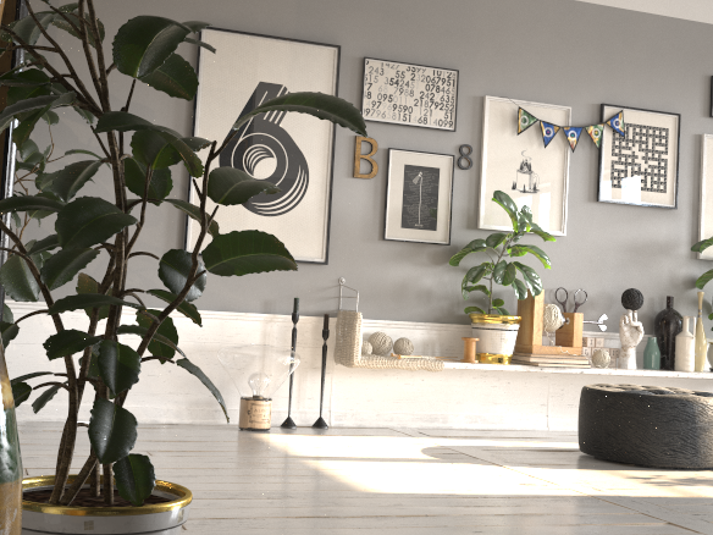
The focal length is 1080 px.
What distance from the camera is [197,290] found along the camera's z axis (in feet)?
7.06

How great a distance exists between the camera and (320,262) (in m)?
5.97

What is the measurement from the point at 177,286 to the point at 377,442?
3.41 m

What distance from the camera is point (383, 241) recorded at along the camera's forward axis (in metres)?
6.14

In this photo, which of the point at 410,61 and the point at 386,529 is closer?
the point at 386,529

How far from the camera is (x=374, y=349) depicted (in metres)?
5.99

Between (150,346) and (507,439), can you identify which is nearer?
(150,346)

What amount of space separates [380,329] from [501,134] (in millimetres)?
1371

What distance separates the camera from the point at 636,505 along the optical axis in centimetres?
399

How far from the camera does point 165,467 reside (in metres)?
4.22

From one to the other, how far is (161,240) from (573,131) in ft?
8.46

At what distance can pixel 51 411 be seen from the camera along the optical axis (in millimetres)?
5484

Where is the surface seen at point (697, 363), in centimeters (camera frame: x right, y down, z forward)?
(207, 58, 659)

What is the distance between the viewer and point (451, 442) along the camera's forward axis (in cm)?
556

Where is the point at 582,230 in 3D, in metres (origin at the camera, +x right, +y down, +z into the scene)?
(1.38, -0.23, 6.60)

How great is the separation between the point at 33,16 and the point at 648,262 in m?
5.38

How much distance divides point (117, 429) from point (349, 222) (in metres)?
4.27

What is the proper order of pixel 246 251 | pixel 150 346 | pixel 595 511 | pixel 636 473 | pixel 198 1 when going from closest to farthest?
1. pixel 246 251
2. pixel 150 346
3. pixel 595 511
4. pixel 636 473
5. pixel 198 1

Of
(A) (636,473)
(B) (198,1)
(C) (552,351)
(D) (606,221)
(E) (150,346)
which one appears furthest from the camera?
(D) (606,221)

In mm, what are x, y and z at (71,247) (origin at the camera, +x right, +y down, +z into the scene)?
(-474, -34, 1793)

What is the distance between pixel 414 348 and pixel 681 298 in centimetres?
186

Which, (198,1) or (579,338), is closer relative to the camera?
(198,1)

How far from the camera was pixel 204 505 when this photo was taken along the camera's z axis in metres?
3.51
